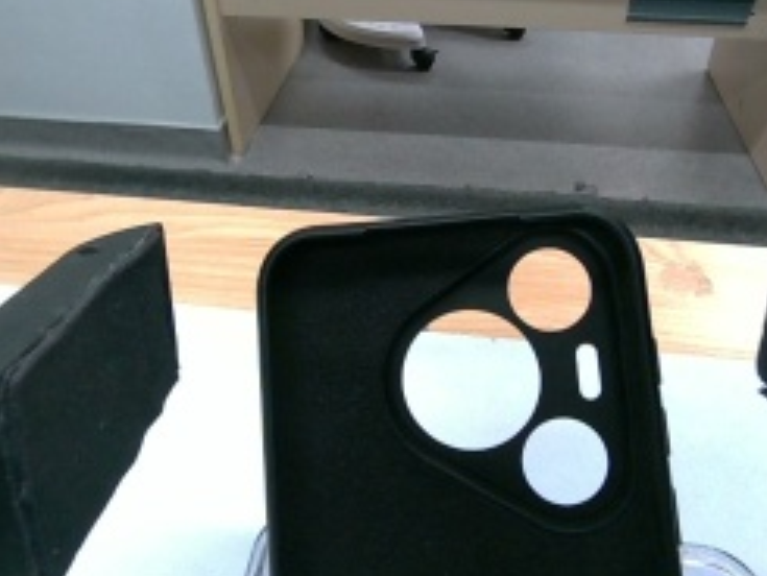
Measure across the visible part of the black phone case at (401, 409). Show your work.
Physical size ≈ 7.8 cm
Opposite edges: (263, 415), (657, 398)
Size in the image = sqrt((657 - 263)^2 + (415 - 398)^2) = 394 px
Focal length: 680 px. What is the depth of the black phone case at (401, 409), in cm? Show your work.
Distance = focal length * physical size / size in the image = 680 * 7.8 / 394 = 13.5 cm
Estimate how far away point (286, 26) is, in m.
1.783
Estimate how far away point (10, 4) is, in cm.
134.7
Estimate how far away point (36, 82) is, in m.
1.457
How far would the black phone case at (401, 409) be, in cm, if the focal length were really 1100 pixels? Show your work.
Distance = focal length * physical size / size in the image = 1100 * 7.8 / 394 = 21.8 cm
